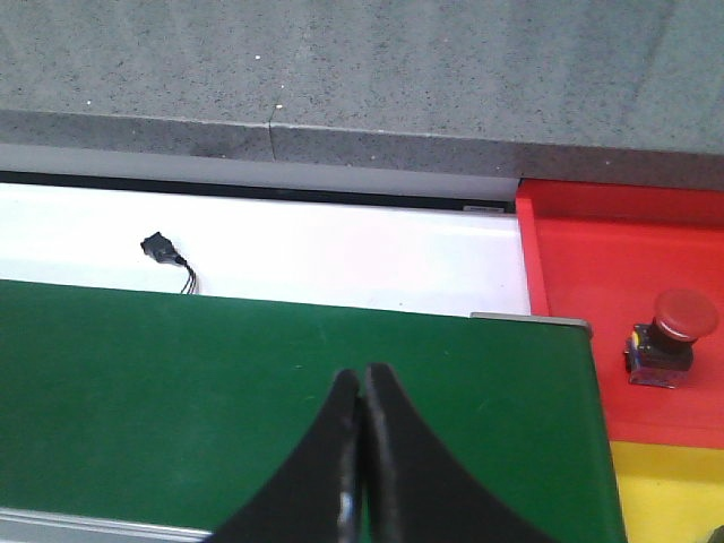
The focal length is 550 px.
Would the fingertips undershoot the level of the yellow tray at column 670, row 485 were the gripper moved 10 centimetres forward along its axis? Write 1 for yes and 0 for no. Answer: 1
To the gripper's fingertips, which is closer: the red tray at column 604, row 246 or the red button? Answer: the red button
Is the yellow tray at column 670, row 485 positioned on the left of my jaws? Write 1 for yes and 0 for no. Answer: 0
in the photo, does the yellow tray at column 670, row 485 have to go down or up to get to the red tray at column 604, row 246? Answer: up
